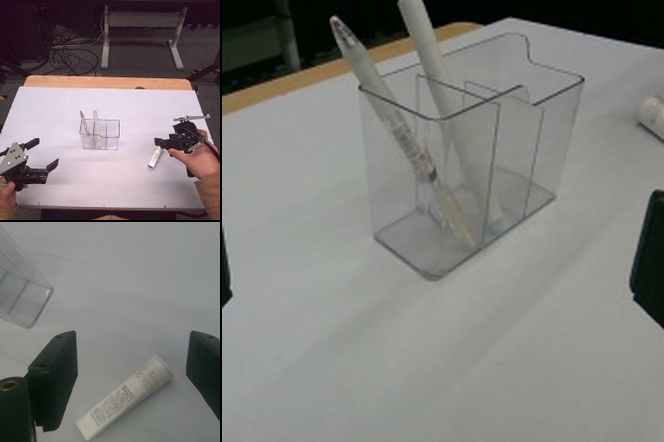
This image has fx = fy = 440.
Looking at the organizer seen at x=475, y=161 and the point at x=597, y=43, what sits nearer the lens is the organizer seen at x=475, y=161.
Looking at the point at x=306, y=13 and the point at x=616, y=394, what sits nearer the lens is the point at x=616, y=394.
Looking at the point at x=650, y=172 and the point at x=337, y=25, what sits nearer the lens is the point at x=337, y=25.
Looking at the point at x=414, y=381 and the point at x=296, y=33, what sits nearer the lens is the point at x=414, y=381.
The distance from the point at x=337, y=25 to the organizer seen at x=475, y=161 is 9 centimeters.
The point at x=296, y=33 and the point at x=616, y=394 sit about 253 centimeters from each other.
